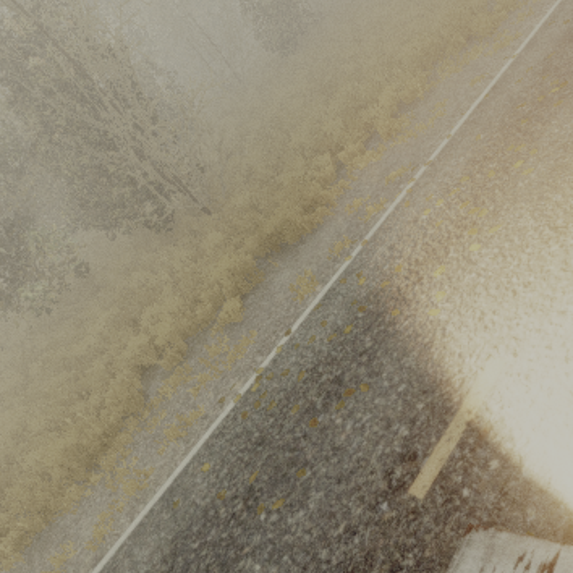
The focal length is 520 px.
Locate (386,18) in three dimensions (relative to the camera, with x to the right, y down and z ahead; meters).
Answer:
(3.78, -9.63, 19.82)

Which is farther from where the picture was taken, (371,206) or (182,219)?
(182,219)

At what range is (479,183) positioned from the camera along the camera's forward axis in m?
7.17

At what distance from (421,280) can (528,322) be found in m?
1.83

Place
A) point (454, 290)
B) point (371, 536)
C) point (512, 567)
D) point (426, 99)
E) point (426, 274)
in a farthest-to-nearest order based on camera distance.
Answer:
point (426, 99), point (426, 274), point (454, 290), point (371, 536), point (512, 567)

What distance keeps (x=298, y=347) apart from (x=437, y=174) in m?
3.67

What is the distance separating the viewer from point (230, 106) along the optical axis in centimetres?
2661

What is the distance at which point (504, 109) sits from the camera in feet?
27.8

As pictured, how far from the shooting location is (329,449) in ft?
16.9

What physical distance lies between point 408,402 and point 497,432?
42.2 inches

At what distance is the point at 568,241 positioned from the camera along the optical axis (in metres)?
5.10

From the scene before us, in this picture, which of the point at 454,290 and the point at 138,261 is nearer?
the point at 454,290

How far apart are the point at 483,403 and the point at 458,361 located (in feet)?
2.11

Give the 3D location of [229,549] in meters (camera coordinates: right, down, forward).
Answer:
(-0.56, 2.63, 5.04)

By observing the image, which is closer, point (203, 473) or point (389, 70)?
point (203, 473)

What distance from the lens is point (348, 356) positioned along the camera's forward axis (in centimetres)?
614

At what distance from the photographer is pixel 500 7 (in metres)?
12.6

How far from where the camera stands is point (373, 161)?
35.8 feet

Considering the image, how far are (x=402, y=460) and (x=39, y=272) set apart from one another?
45.3ft

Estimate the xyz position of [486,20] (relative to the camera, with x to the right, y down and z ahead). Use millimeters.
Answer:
(4665, -6074, 12146)

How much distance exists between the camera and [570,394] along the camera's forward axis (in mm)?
3808

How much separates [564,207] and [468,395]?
103 inches

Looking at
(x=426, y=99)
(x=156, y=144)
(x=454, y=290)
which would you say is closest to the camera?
(x=454, y=290)
